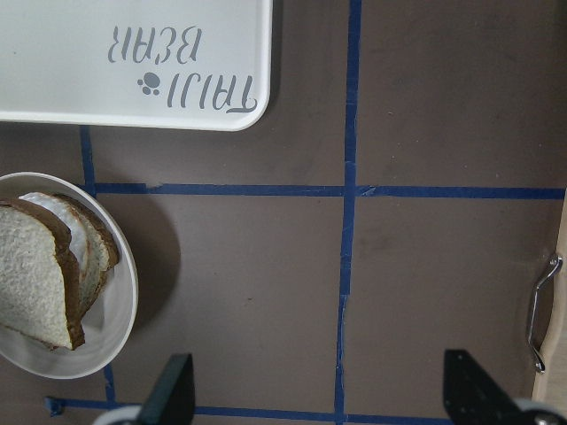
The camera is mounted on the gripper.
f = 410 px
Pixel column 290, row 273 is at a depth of 39.7 cm.
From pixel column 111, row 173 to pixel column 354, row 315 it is 27.0 cm.
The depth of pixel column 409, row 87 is 35.2 cm.
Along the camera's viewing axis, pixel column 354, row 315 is 40.1 cm out.
